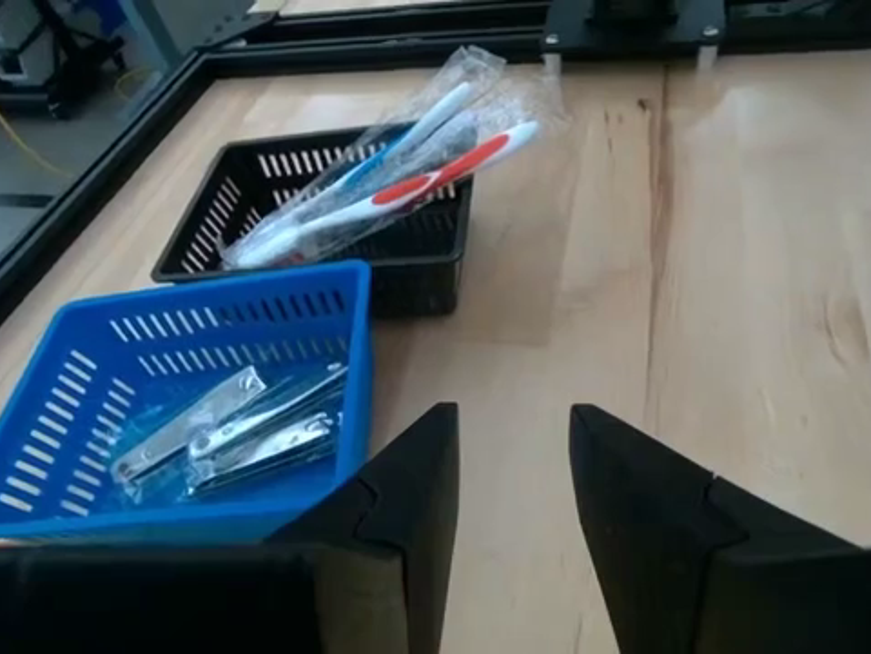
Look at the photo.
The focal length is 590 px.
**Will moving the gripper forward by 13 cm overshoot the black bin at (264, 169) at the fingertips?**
No.

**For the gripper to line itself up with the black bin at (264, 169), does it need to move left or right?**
Left.

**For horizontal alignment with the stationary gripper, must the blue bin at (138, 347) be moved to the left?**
No.

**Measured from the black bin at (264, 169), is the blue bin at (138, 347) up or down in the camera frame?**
Down.

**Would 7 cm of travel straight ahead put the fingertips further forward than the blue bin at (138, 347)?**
No.

